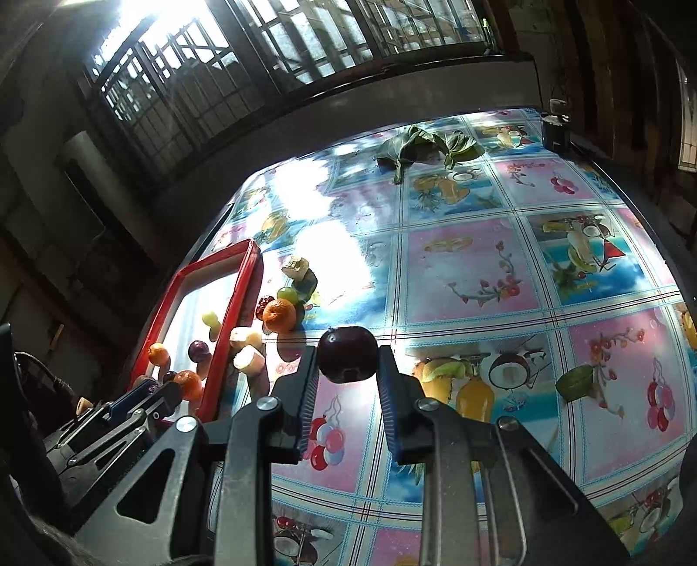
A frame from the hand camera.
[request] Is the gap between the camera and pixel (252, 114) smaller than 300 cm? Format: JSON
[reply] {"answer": true}
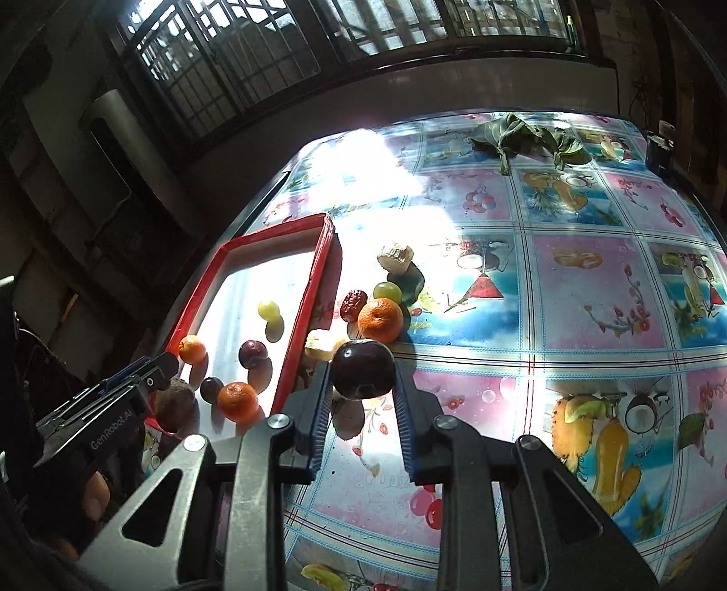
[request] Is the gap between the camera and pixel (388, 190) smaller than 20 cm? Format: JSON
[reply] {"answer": false}
